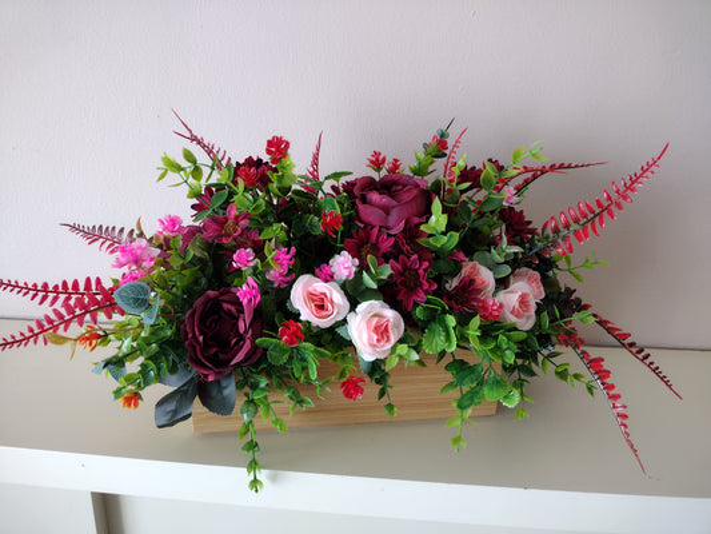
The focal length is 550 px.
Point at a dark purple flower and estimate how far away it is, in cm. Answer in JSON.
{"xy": [222, 333], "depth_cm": 50.1}
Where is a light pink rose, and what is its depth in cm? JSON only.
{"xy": [375, 329], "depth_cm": 47.7}
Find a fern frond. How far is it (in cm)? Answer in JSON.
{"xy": [602, 385], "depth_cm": 50.1}
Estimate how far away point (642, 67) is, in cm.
67.6
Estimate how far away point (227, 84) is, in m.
0.711
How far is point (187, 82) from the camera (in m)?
0.714
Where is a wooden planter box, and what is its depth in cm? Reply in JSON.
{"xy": [363, 410], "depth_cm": 61.5}
